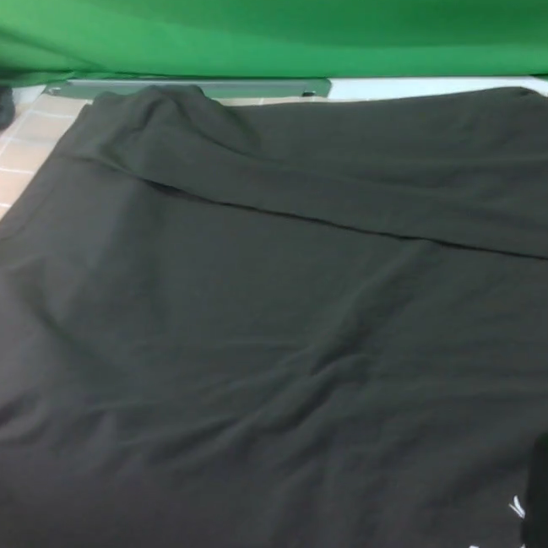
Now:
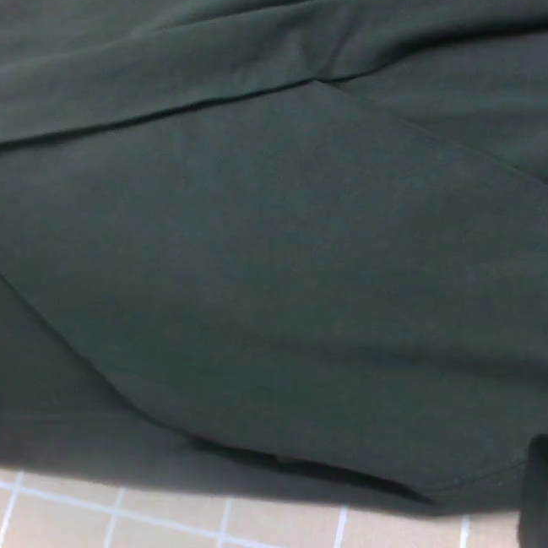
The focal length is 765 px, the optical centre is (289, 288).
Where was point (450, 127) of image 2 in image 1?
[459, 407]
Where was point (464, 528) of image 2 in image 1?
out of view
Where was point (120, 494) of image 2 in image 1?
out of view
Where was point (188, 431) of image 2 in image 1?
out of view
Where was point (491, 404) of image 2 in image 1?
out of view
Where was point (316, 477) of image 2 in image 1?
out of view
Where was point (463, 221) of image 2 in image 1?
[474, 484]
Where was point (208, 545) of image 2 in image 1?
out of view
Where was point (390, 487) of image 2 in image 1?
out of view
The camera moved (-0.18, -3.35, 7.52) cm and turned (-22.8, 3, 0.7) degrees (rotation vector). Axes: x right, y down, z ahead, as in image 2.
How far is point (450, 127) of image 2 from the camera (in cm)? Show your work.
Match in image 1: (459, 407)
Lens distortion: small
With the camera's turn undone = (459, 407) rotated by (22.8, -3, -0.7) degrees = (419, 96)
Parallax in x = 419 − 450 = -31 px
Pixels from centre = 419 − 289 = 130 px
Depth = (focal length × move right − pixels from centre × move ahead) ÷ parallax = (765 × (-0.18) − 130 × 7.52) ÷ (-31) = (-137.7 − 977.6) ÷ (-31) = -1115.3 ÷ (-31) = 36.0 cm
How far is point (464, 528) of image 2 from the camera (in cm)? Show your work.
Match in image 1: out of view, so can't triangulate
Depth by eye ≈ 30.7 cm
